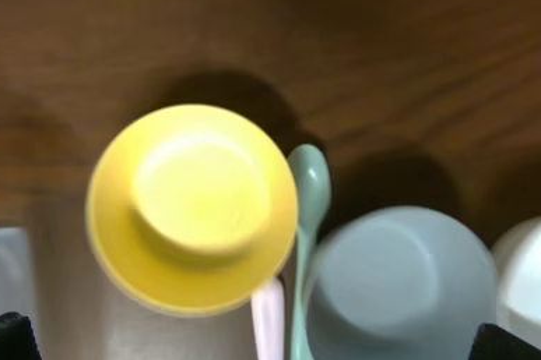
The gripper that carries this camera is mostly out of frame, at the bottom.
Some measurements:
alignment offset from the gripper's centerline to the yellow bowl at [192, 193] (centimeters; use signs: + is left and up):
(+3.7, -5.4)
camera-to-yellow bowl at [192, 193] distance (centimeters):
29.9
